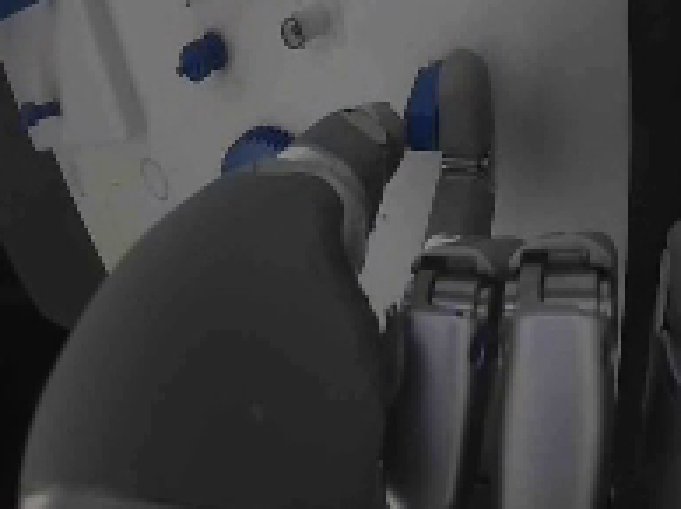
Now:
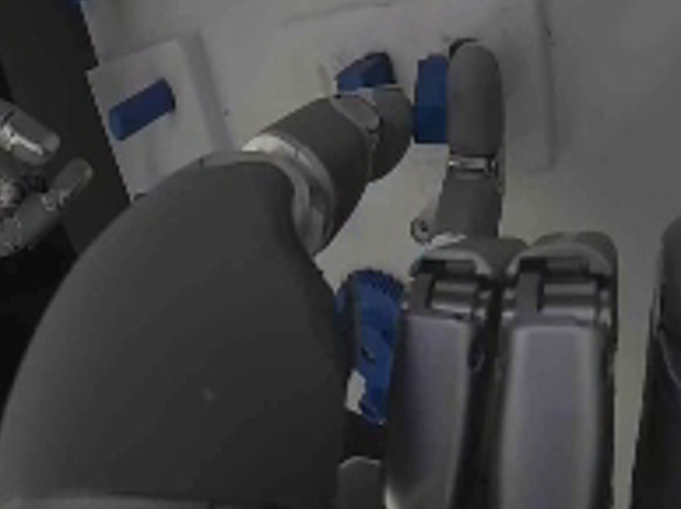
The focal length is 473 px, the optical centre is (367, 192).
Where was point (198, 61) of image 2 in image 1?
out of view
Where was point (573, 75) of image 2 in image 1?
out of view
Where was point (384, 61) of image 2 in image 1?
out of view
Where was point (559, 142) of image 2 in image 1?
out of view
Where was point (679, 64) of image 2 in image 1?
out of view
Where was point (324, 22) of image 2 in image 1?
out of view
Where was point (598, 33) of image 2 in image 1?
out of view
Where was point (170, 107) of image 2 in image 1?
out of view
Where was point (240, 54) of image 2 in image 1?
out of view
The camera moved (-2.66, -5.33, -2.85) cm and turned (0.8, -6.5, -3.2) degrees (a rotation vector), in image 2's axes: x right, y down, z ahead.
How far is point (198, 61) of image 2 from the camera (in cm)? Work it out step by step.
In image 1: out of view, so can't triangulate
Depth ≈ 24.2 cm
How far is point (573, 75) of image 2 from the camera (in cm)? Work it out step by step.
In image 1: out of view, so can't triangulate
Depth ≈ 14.0 cm
